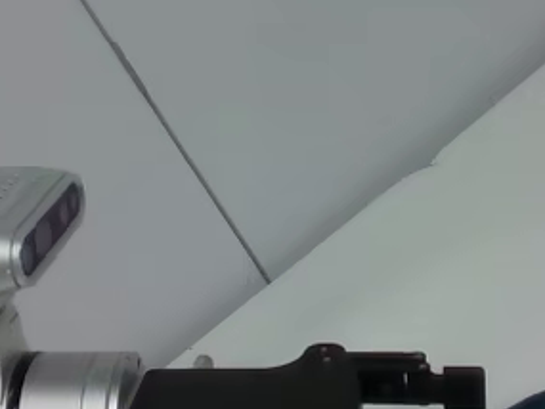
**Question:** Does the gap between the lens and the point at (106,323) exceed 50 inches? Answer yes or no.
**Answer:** No

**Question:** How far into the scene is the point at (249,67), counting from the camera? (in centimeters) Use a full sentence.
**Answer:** In camera coordinates, the point at (249,67) has a depth of 91.9 centimeters.

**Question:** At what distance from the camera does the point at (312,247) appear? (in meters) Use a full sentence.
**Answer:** The distance between the lens and the point at (312,247) is 0.959 meters.

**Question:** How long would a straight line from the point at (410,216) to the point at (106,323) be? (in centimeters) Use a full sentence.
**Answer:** The distance from the point at (410,216) to the point at (106,323) is 24.8 centimeters.

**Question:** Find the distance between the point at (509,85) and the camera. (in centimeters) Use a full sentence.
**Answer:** The distance between the lens and the point at (509,85) is 101.2 centimeters.

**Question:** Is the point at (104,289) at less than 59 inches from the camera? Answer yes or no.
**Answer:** Yes

